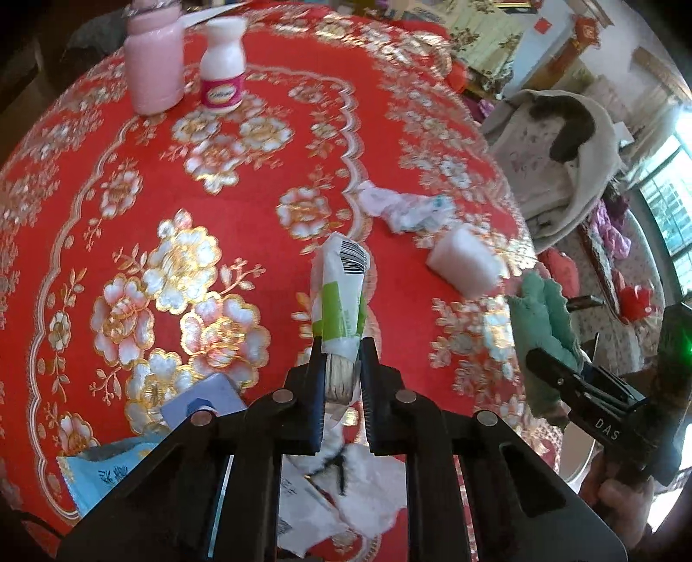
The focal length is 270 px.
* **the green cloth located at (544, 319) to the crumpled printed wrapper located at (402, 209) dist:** 150 millimetres
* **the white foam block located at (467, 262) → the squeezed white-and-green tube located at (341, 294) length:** 129 millimetres
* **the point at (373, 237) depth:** 214 millimetres
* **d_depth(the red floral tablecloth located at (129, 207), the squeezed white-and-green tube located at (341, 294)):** 50 millimetres
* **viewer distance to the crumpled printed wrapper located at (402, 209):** 208 millimetres
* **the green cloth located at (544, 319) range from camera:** 168 millimetres
